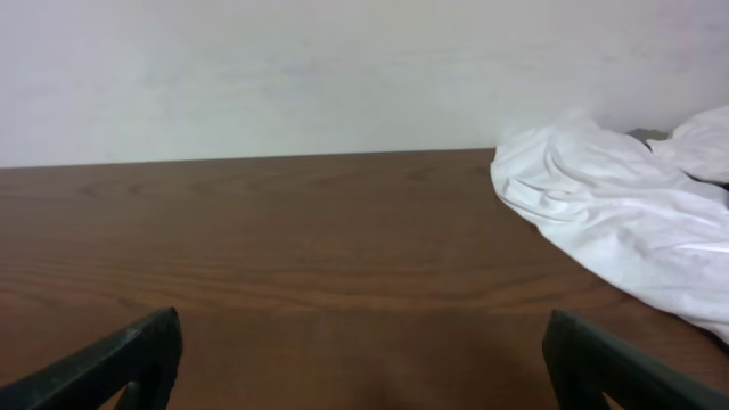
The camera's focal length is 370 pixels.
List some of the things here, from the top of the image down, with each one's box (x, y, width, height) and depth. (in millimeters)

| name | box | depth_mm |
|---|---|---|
| white cloth | [647, 106, 82, 77] | 448 |
| white cloth | [491, 117, 238, 225] | 341 |

